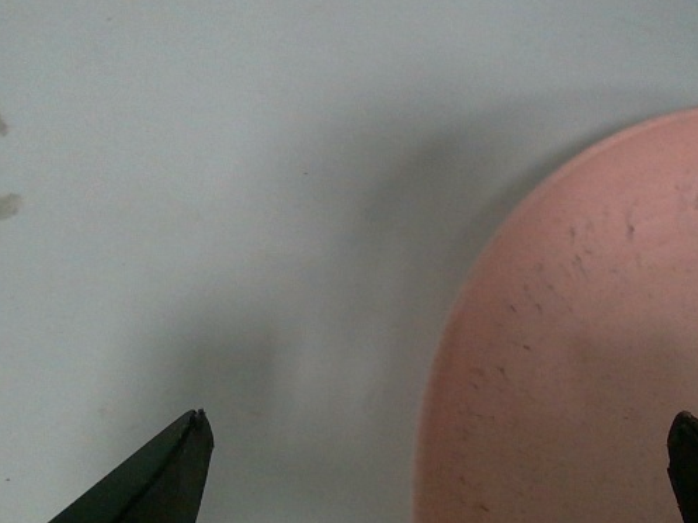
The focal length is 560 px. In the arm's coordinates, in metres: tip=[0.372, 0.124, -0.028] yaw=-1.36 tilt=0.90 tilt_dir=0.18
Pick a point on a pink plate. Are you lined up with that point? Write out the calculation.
Pink plate: at (650, 288)
Going straight down, the gripper lands at: (405, 440)
Error right in the image ~ 0.078 m
Error up in the image ~ 0.050 m
Image right, in the arm's axes = (cos(yaw), sin(yaw)) = (cos(-1.36), sin(-1.36)) = (0.209, -0.978)
Image up, in the arm's axes = (-sin(yaw), cos(yaw)) = (0.978, 0.209)
Move = error right * image right + error up * image up = 0.078 * (0.209, -0.978) + 0.050 * (0.978, 0.209) = (0.065, -0.066) m
Target = tip + move = (0.372, 0.124) + (0.065, -0.066) = (0.437, 0.058) m
Distance to move = sqrt(0.065**2 + (-0.066)**2) = 0.093 m
Lined up (within 0.02 m)? 0.093 >= 0.02, so no
